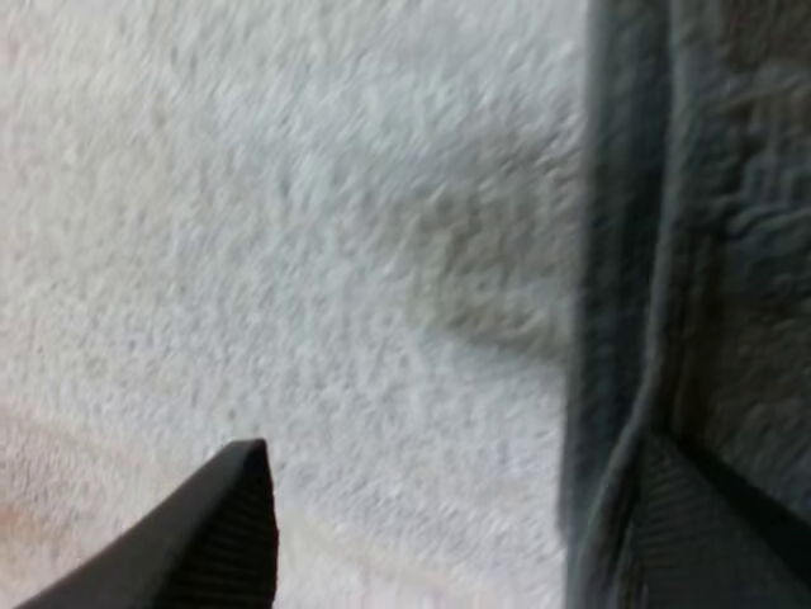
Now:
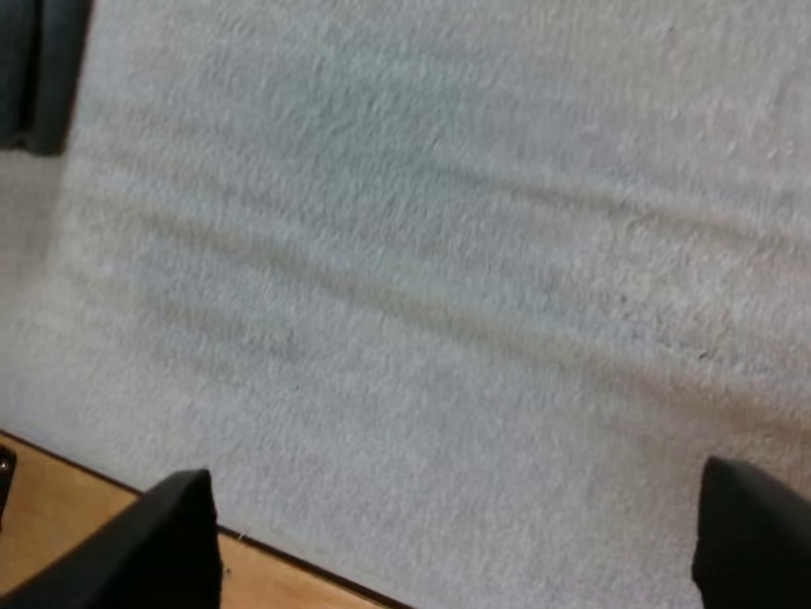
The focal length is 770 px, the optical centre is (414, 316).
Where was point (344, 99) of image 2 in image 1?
[234, 183]
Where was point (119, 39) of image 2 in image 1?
out of view
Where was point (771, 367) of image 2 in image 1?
out of view
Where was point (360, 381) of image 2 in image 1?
out of view
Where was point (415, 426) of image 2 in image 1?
out of view
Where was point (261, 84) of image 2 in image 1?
[73, 159]
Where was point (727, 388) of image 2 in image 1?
out of view
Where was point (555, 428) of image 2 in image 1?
out of view
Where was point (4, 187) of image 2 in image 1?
out of view
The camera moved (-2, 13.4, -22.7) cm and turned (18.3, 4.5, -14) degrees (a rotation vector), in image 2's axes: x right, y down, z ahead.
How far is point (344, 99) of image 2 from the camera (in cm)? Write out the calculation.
In image 1: (234, 183)
Lens distortion: small
Corrected for the turn = (234, 183) rotated by (-18.3, -4.5, 14) degrees = (180, 381)
Parallax in y = 381 - 99 = 282 px
Pixels from centre = 381 - 316 = 65 px
Depth = (focal length * move down - pixels from centre * move ahead) / parallax = (770 * 13.4 - 65 * (-22.7)) / 282 = (10318 - (-1475.5)) / 282 = 11793.5 / 282 = 41.8 cm
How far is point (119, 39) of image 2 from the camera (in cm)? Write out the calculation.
In image 1: out of view, so can't triangulate
Depth by eye: about 49.4 cm
